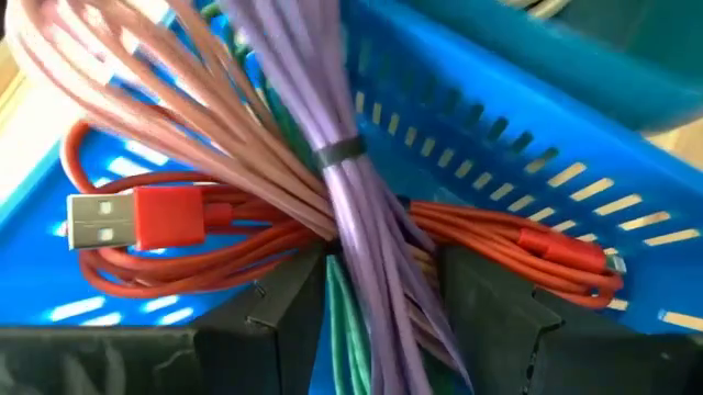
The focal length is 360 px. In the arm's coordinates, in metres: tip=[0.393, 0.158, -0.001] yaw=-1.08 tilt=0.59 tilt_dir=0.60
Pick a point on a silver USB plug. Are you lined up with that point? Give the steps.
Silver USB plug: at (101, 213)
Spot straight below the gripper: (387, 263)
Offset right in the image: about -0.068 m
Offset up in the image: about 0.010 m
Image right, in the arm's axes = (cos(yaw), sin(yaw)) = (cos(-1.08), sin(-1.08)) = (0.471, -0.882)
Image up, in the arm's axes = (-sin(yaw), cos(yaw)) = (0.882, 0.471)
Move = offset right * image right + offset up * image up = -0.068 * (0.471, -0.882) + 0.010 * (0.882, 0.471) = (-0.023, 0.065) m
New position = tip + move = (0.393, 0.158) + (-0.023, 0.065) = (0.370, 0.223) m
Distance to move = sqrt((-0.023)^2 + 0.065^2) = 0.069 m
Lined up (within 0.02 m)? 0.069 >= 0.02, so no
